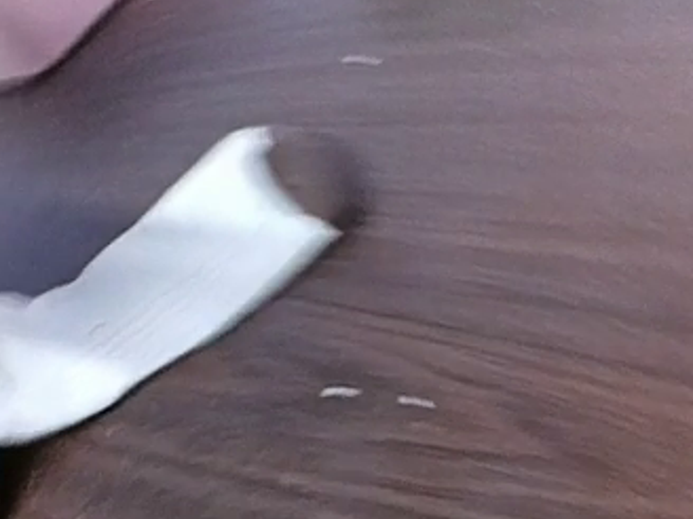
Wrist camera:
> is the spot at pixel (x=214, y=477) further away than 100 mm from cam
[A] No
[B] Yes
[B] Yes
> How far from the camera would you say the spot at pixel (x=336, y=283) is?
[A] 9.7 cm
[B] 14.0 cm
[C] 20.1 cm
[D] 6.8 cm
[C] 20.1 cm
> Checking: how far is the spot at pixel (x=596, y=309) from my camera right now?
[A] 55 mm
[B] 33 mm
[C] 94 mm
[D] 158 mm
[D] 158 mm
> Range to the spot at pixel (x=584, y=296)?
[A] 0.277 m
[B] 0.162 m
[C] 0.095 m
[B] 0.162 m
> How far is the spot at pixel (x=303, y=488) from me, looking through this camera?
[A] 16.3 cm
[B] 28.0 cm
[A] 16.3 cm
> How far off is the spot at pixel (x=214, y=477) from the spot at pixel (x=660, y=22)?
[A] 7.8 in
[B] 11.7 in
[A] 7.8 in
